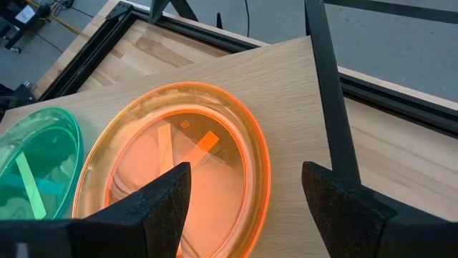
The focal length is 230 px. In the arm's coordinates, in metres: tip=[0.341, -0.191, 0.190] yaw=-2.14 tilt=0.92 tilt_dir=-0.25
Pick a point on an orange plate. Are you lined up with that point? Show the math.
Orange plate: at (187, 122)
Where the gripper would land, going straight down: (272, 191)
Gap right in the picture ≈ -0.066 m
Gap up in the picture ≈ 0.062 m
Picture right, in the arm's axes = (cos(yaw), sin(yaw)) = (cos(-2.14), sin(-2.14)) = (-0.539, -0.842)
Picture up, in the arm's axes = (-sin(yaw), cos(yaw)) = (0.842, -0.539)
Move = gap right · picture right + gap up · picture up = -0.066 · (-0.539, -0.842) + 0.062 · (0.842, -0.539) = (0.088, 0.022) m
New position = tip + move = (0.341, -0.191) + (0.088, 0.022) = (0.429, -0.169) m
Distance to move = √(0.088² + 0.022²) = 0.091 m
Lined up (within 0.02 m)? 0.091 ≥ 0.02, so no
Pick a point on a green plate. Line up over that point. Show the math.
Green plate: at (41, 142)
Where the gripper would land, going straight down: (272, 191)
Gap right in the picture ≈ -0.247 m
Gap up in the picture ≈ 0.073 m
Picture right, in the arm's axes = (cos(yaw), sin(yaw)) = (cos(-2.14), sin(-2.14)) = (-0.539, -0.842)
Picture up, in the arm's axes = (-sin(yaw), cos(yaw)) = (0.842, -0.539)
Move = gap right · picture right + gap up · picture up = -0.247 · (-0.539, -0.842) + 0.073 · (0.842, -0.539) = (0.195, 0.169) m
New position = tip + move = (0.341, -0.191) + (0.195, 0.169) = (0.536, -0.022) m
Distance to move = √(0.195² + 0.169²) = 0.258 m
Lined up before the move (within 0.02 m)? 0.258 ≥ 0.02, so no
